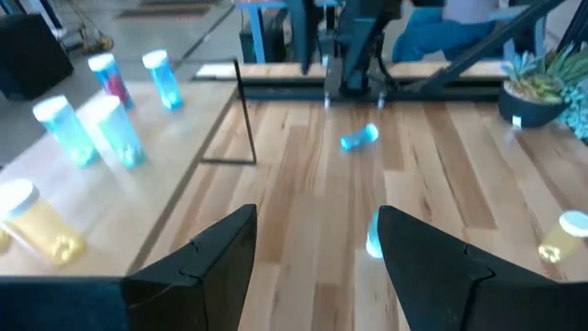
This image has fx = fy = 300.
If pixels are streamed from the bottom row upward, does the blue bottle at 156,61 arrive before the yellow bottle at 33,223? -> no
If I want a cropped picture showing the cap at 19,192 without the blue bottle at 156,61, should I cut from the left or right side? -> right
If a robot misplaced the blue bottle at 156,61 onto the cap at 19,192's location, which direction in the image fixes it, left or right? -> right
